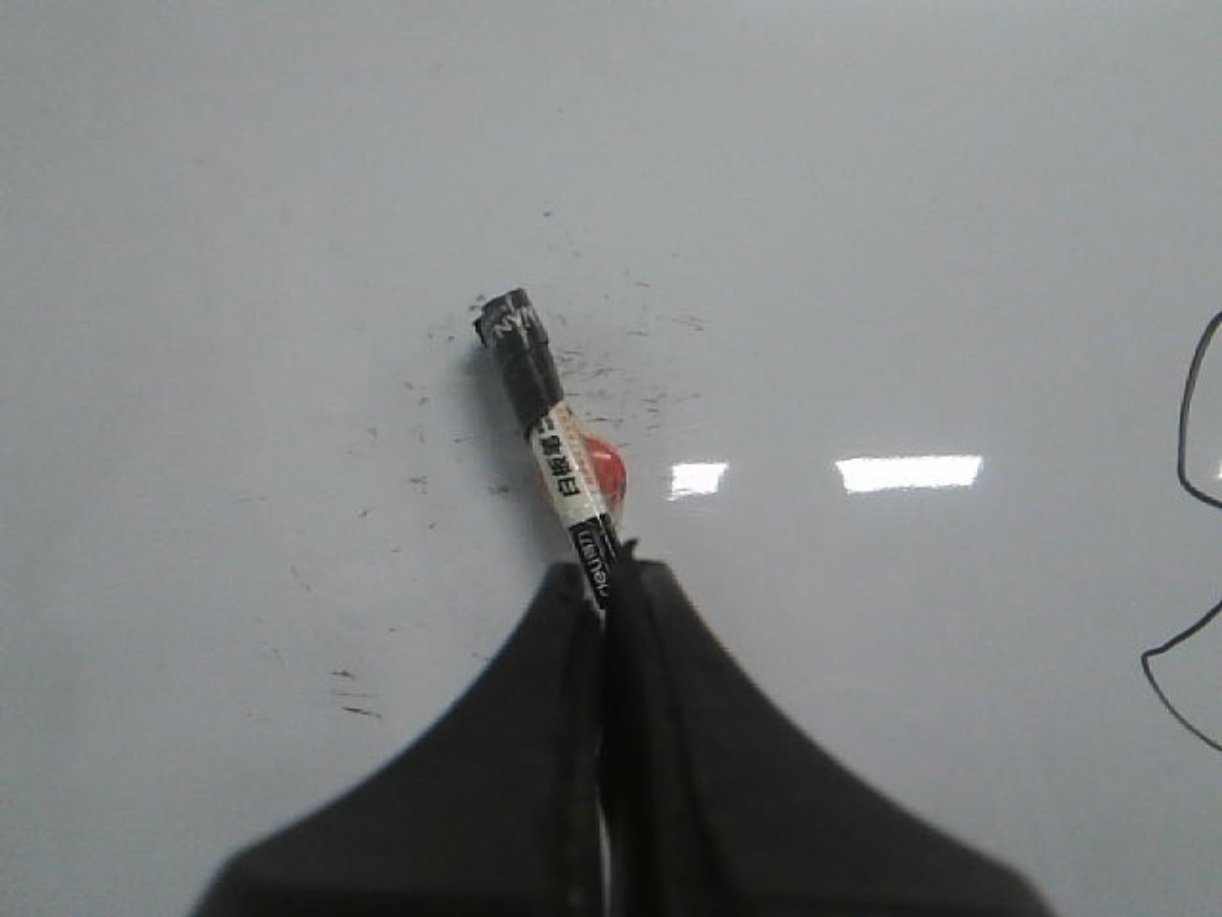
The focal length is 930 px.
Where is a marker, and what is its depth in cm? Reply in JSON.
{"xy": [510, 333], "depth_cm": 30.3}
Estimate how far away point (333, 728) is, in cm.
31.2
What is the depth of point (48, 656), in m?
0.314
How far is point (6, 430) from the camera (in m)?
0.325
